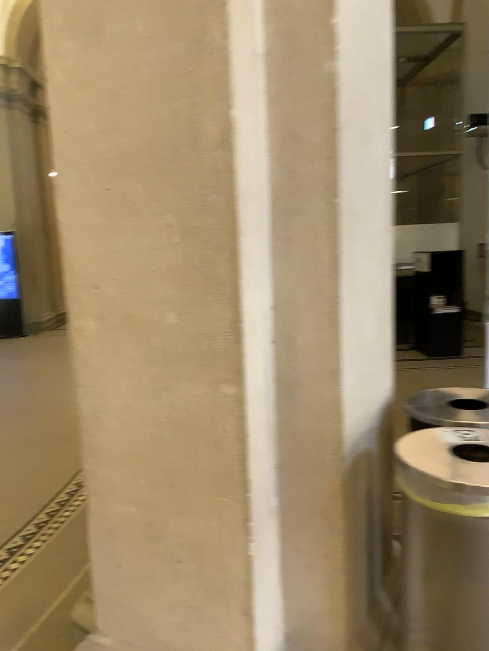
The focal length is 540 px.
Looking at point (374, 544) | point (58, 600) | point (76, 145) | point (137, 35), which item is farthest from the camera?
point (58, 600)

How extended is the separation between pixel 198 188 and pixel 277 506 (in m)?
0.86

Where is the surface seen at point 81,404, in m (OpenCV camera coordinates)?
(-0.45, 0.22, 1.49)

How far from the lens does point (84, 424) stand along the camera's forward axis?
1.51 meters

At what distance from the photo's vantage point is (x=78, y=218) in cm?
141

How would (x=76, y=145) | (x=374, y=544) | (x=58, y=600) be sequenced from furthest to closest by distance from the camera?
(x=58, y=600), (x=374, y=544), (x=76, y=145)

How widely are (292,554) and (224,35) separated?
1.30 metres

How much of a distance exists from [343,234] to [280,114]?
328 millimetres

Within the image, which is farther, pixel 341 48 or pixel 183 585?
pixel 183 585

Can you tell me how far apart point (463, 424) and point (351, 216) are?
723 millimetres

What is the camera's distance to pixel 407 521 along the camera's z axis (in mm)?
1458

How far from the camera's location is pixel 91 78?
132 cm

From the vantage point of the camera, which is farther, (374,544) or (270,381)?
(374,544)

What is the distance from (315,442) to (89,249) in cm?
77

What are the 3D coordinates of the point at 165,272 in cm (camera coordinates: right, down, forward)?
(-19, -12, 131)

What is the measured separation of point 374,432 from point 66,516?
1973 mm

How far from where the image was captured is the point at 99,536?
5.10 ft

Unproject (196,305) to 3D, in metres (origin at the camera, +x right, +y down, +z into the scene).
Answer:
(-0.12, -0.04, 1.28)

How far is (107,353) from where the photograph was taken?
1.43 metres

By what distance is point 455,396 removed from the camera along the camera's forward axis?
5.78 ft

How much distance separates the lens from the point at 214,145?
1.20 metres

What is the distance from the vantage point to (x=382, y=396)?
5.51ft

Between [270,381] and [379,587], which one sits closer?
[270,381]
